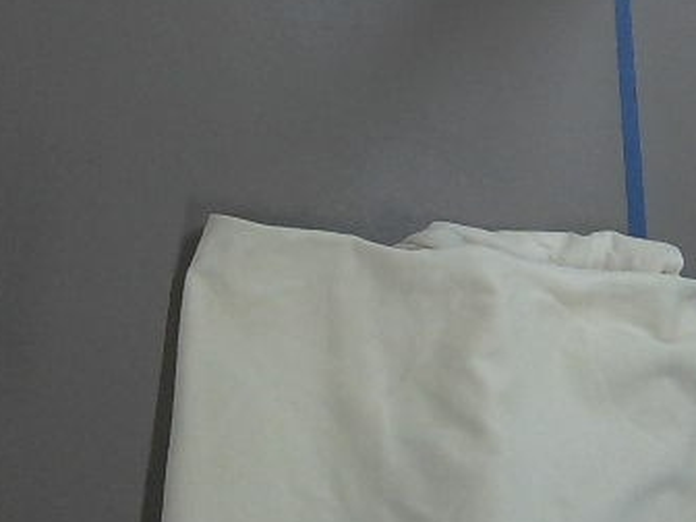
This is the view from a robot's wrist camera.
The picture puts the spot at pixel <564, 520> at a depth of 35 cm.
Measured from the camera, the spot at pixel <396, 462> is 33 cm away.
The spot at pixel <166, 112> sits 33 cm from the camera.
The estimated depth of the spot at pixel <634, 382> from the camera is 37 cm.
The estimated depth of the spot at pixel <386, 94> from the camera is 38 cm.
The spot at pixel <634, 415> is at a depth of 37 cm.
